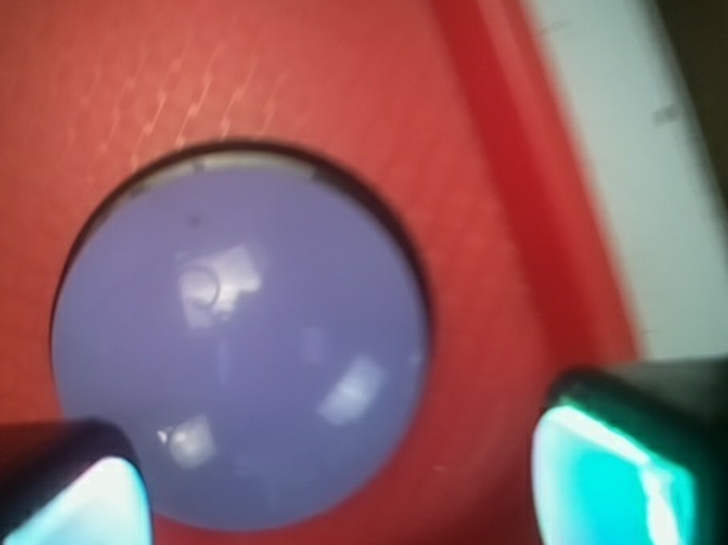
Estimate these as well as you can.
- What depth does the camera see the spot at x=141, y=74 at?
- 12.3 centimeters
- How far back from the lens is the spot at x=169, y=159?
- 12.4 centimeters
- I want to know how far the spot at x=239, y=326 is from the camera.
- 9.5 centimeters
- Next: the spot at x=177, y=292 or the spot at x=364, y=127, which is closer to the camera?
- The spot at x=177, y=292
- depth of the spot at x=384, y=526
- 14.1 centimeters
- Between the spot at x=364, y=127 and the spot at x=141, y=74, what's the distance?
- 5.6 centimeters
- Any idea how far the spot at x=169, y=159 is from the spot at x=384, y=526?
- 10.9 centimeters
